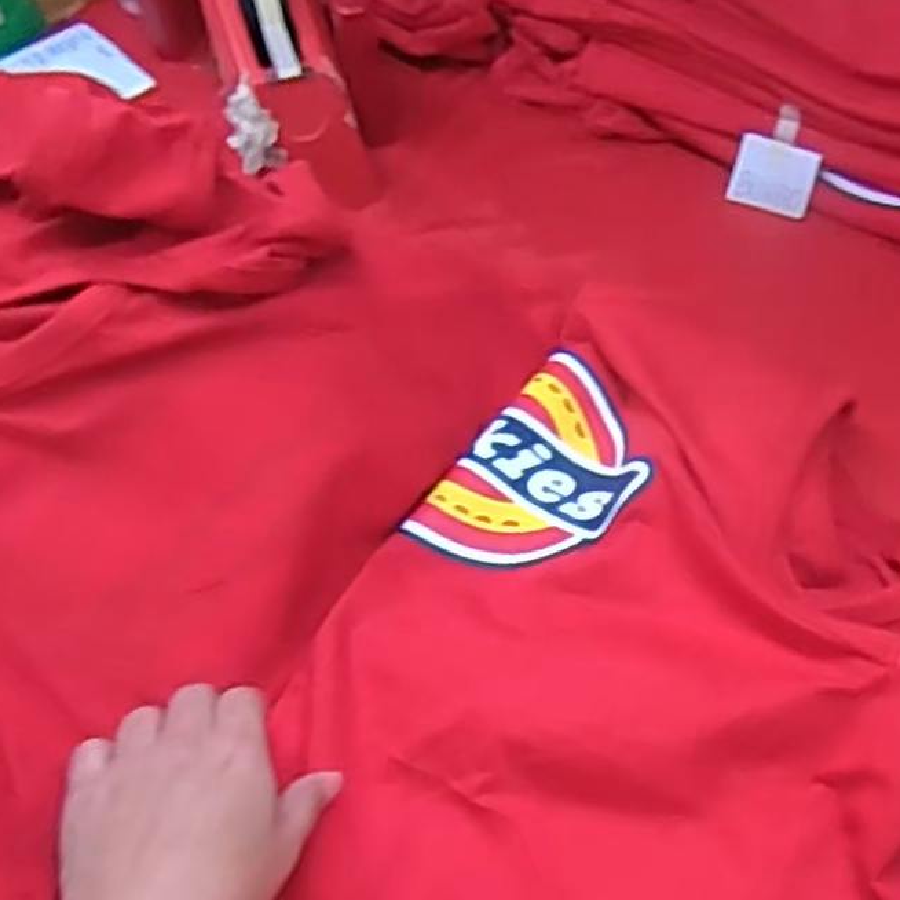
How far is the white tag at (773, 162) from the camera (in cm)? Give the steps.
Opposite edges: (793, 106), (761, 212)
Actual span ~ 7.3 cm
Apparent span = sqrt((793 - 761)**2 + (212 - 106)**2) = 111 px
Focal length ~ 1030 px
Depth = focal length * actual span / apparent span = 1030 * 7.3 / 111 = 67.7 cm
